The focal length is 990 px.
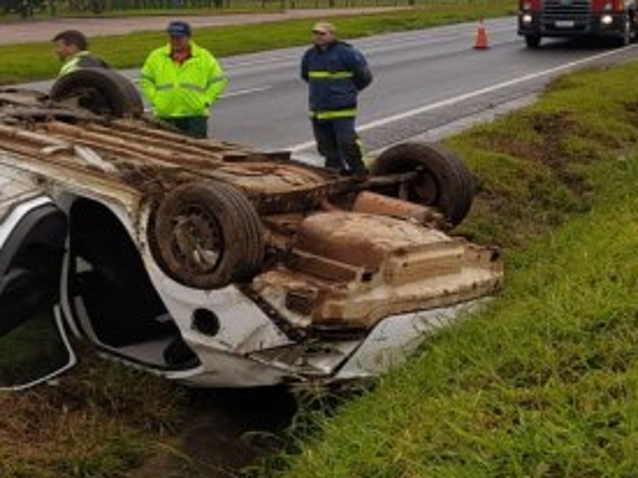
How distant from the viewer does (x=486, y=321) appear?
4159mm

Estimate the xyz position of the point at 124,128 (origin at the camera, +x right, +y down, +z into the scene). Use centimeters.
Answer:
(-111, -64, 585)

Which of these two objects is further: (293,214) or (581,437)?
(293,214)

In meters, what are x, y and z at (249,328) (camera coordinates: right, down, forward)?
(-0.26, 0.35, 3.94)

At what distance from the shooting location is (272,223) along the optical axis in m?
4.43

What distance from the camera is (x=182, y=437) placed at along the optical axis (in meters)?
4.48

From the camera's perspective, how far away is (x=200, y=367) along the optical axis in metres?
4.25

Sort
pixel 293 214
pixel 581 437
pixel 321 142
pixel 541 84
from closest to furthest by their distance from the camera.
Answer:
1. pixel 581 437
2. pixel 293 214
3. pixel 321 142
4. pixel 541 84

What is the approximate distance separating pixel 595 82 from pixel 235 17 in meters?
37.2

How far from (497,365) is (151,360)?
5.39 ft

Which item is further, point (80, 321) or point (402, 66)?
point (402, 66)

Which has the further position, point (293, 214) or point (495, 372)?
point (293, 214)

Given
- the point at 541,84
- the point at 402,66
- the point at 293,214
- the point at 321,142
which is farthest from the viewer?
the point at 402,66

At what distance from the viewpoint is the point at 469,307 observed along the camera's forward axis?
4338 mm

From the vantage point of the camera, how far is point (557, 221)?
7684 mm

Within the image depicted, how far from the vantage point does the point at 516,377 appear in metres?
3.48

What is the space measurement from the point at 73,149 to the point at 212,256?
1249mm

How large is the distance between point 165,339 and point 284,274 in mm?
906

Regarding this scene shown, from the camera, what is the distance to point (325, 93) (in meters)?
7.82

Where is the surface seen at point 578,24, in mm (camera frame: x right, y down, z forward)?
(6093, -5034, 22599)

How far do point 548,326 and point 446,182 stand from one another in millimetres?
1582

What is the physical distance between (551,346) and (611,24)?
20.5 m

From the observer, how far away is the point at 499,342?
3829 mm
